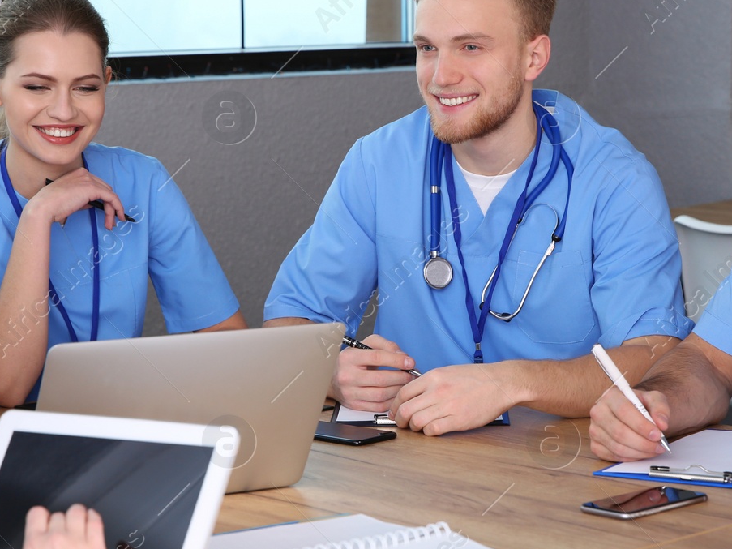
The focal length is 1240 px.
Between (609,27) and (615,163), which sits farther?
(609,27)

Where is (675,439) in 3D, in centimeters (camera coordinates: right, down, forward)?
(44, 23, 175)

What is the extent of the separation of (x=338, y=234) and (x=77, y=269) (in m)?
0.49

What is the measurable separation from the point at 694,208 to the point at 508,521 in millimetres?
2518

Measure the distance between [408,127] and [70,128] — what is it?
639 mm

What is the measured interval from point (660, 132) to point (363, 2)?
1132 millimetres

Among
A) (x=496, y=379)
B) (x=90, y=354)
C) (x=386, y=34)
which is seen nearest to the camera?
(x=90, y=354)

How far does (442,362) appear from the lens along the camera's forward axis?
7.76 ft

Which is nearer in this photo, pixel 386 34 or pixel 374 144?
pixel 374 144

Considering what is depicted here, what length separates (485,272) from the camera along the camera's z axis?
2269 millimetres

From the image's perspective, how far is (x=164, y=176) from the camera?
7.92ft

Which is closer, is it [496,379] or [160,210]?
[496,379]

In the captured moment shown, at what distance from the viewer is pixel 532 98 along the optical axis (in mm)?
2390

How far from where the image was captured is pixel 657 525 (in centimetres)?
137

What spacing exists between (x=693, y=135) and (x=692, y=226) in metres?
1.39

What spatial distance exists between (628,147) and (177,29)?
1.69 metres

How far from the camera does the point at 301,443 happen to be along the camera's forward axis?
154 centimetres

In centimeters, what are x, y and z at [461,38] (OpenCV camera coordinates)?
(18, -44, 230)

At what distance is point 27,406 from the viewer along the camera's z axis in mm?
2036

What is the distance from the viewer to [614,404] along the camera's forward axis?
5.45 ft

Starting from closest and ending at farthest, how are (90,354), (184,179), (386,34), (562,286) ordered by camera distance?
(90,354) < (562,286) < (184,179) < (386,34)

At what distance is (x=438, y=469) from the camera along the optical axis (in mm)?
1607

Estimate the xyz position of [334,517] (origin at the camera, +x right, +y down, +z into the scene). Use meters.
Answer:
(-0.04, 0.28, 1.42)
